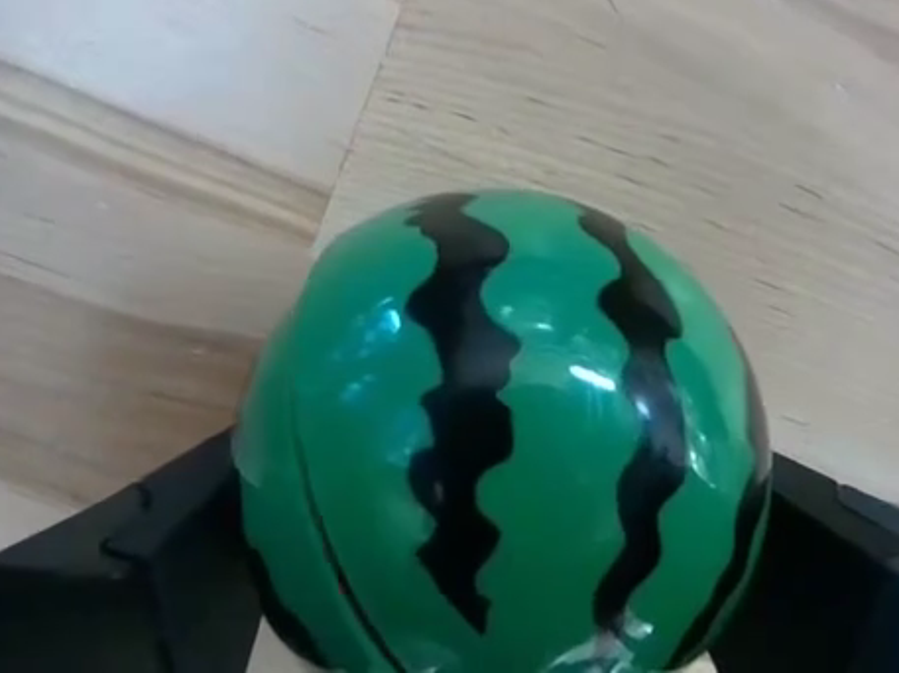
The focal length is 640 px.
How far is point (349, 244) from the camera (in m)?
0.073
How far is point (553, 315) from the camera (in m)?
0.064
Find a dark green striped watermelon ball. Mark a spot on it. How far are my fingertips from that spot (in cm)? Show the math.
Where the fingertips would meet: at (481, 436), depth ≈ 11.0 cm
Dark green striped watermelon ball: at (502, 449), depth ≈ 6.1 cm
Ahead = object depth − fingertip depth = 6.1 − 11.0 = -4.9 cm
Right of the fingertips ≈ -0.2 cm
Down from the fingertips ≈ -0.7 cm
Straight-line distance = √(ahead² + right² + down²) = √((-4.9)² + (-0.2)² + (-0.7)²) = 5.0 cm
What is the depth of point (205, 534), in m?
0.069
